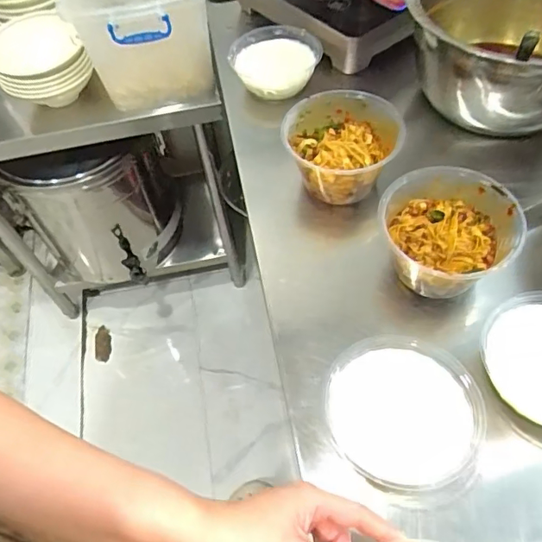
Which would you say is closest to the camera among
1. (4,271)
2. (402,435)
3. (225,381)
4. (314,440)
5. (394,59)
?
(402,435)

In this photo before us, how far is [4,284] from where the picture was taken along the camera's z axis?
5.248 feet

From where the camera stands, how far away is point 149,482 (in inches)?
12.66

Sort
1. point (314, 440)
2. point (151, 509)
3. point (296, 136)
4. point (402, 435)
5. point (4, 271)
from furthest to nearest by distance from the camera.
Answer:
point (4, 271), point (296, 136), point (314, 440), point (402, 435), point (151, 509)

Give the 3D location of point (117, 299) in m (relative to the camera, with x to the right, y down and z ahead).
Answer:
(-0.473, 0.089, 1.547)

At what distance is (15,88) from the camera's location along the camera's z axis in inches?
34.83

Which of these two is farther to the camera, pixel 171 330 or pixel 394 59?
pixel 171 330

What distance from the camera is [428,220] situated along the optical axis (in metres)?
0.555

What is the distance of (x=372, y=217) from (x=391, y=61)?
1.101 feet

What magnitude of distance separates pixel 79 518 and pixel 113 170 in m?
0.897

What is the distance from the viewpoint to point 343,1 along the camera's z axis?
0.805m

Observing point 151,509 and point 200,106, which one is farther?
point 200,106

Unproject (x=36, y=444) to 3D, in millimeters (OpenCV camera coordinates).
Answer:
(-145, 108, 310)

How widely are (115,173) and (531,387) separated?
0.918m

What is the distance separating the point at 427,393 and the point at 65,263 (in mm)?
1144

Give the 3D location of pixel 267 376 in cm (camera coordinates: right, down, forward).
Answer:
(-1.1, 29.1, 137.7)

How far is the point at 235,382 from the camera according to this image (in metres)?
1.397

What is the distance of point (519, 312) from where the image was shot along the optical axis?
49.7 centimetres

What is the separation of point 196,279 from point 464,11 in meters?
1.044

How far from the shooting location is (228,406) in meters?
1.384

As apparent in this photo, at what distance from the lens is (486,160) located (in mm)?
747

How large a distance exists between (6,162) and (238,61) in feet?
1.819
